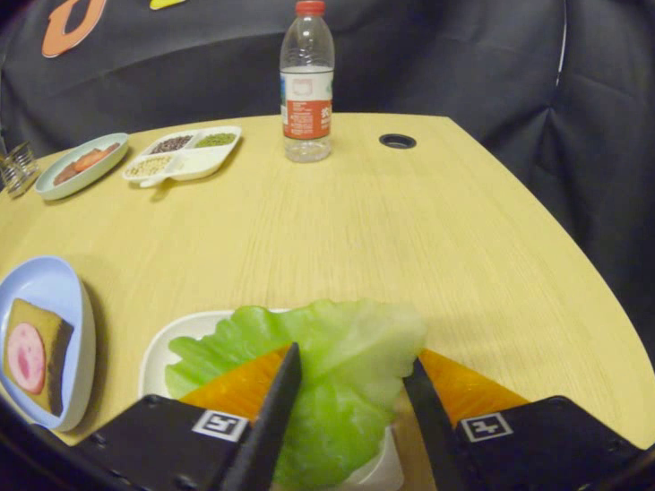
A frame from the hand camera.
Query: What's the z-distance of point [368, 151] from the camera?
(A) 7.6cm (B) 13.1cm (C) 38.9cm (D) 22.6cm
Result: C
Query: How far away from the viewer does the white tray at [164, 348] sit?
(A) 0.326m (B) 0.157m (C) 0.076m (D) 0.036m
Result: B
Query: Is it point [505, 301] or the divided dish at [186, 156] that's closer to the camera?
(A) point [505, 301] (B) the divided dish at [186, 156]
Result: A
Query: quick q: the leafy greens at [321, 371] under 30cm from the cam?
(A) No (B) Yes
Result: B
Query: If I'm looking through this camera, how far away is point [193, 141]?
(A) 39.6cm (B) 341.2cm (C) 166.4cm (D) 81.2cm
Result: A
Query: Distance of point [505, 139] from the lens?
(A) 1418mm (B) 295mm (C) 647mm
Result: C
